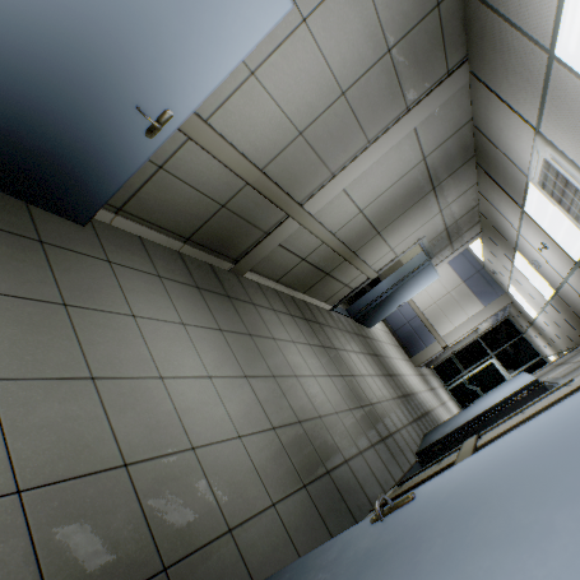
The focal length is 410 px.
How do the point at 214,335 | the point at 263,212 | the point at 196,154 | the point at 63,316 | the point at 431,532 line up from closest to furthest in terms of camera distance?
the point at 431,532
the point at 63,316
the point at 196,154
the point at 214,335
the point at 263,212

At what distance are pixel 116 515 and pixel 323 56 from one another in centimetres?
327

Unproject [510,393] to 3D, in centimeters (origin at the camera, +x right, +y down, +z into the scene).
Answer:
(313, 147, 561)

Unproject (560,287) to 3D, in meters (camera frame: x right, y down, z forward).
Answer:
(4.39, -0.03, 6.46)

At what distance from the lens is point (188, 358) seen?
3001mm

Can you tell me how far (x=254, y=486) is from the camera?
2.62 metres

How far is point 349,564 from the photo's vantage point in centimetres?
135

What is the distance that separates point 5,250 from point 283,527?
92.1 inches

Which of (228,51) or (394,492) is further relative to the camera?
(394,492)

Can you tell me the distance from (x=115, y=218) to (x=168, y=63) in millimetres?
1391

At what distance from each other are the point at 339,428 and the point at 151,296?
249cm

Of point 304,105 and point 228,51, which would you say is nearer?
point 228,51

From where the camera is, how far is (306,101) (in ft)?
11.3

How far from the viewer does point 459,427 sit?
574 centimetres

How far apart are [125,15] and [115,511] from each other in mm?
2405

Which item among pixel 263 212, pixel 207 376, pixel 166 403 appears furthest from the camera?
pixel 263 212

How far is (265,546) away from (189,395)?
1.03 metres

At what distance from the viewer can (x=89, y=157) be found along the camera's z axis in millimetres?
2657

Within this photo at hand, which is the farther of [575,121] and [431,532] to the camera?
[575,121]

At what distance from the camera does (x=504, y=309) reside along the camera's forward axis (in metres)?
12.0

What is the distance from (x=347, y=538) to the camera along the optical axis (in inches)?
65.9

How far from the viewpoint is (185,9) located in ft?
7.48

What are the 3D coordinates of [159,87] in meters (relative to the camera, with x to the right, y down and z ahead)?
(-0.77, -1.20, 2.53)
